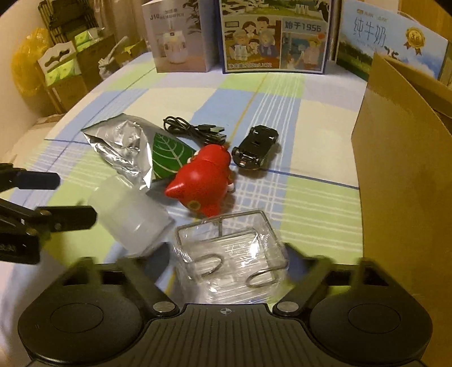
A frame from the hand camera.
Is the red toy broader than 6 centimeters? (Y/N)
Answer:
N
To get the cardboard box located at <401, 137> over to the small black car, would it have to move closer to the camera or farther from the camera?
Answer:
farther
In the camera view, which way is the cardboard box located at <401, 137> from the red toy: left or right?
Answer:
right
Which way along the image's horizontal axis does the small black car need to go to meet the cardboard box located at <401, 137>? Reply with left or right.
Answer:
right
